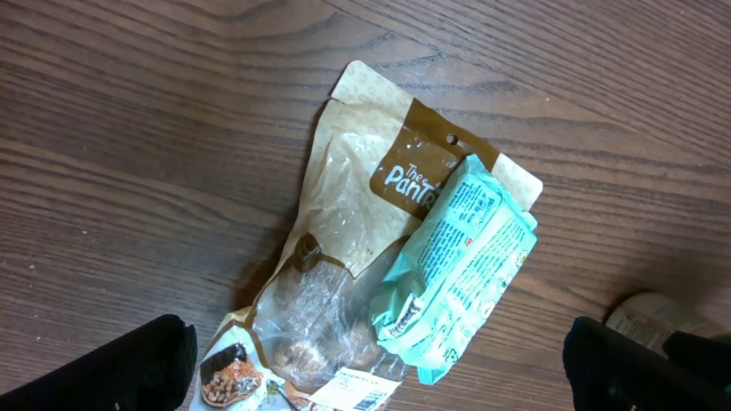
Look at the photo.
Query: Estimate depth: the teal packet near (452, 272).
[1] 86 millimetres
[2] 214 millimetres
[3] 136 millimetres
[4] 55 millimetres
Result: [2]
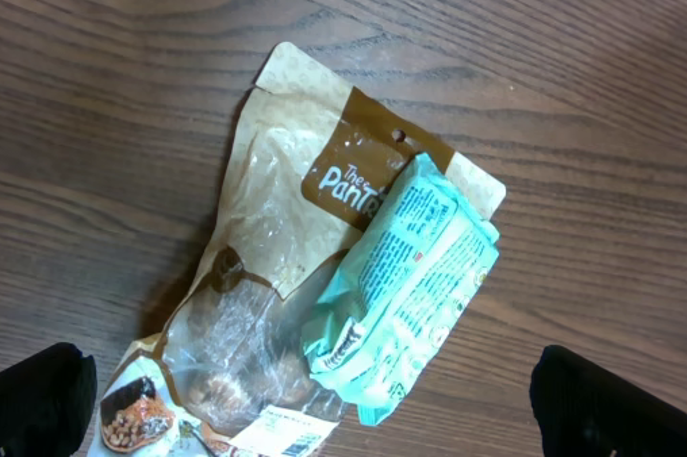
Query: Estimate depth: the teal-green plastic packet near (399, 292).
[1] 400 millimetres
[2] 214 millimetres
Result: [2]
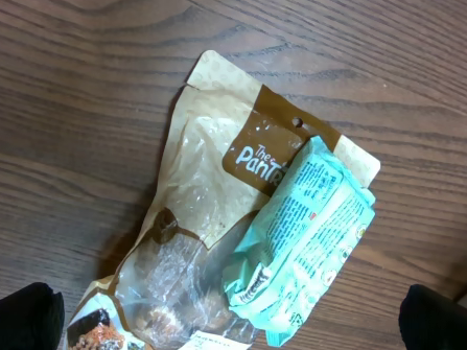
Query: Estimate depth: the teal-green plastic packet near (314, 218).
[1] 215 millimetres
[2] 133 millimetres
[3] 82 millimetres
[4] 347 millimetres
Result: [1]
